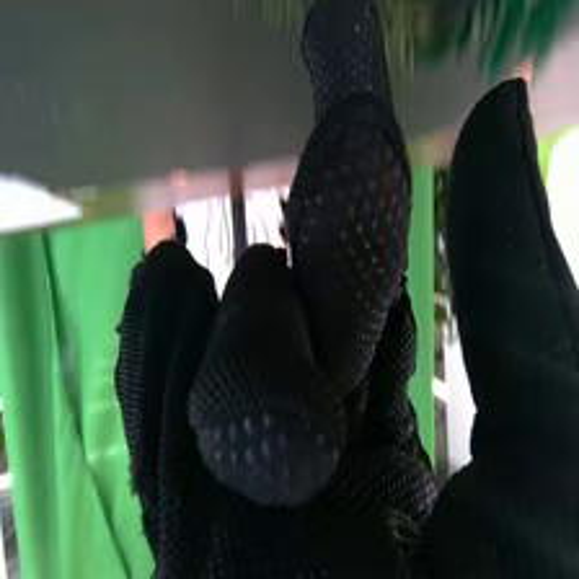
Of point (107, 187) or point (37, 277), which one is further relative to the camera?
point (37, 277)

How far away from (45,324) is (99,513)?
1.823 feet

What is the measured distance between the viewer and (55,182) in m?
0.272

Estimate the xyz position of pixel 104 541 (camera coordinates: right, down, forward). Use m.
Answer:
(-0.899, 0.685, 1.386)

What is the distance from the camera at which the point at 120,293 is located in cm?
129.8

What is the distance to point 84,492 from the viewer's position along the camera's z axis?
1350mm

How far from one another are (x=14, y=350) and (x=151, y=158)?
132.2cm

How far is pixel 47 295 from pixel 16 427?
315mm

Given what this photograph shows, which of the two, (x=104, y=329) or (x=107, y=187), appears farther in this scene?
(x=104, y=329)

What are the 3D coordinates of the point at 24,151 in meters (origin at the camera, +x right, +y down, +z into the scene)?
(-0.199, -0.057, 0.215)

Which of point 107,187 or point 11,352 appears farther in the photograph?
point 11,352

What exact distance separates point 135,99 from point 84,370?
4.550ft

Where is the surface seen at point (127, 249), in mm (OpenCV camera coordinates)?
(-738, -96, 1304)

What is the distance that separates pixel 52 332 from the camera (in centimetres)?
123.2

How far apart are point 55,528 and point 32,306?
1.941 ft

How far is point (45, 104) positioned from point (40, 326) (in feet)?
4.501

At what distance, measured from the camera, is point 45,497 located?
4.151 ft

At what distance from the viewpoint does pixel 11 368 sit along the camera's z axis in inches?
45.13

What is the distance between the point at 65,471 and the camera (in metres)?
1.302

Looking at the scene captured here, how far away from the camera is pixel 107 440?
1340mm

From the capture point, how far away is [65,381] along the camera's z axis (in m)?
1.251
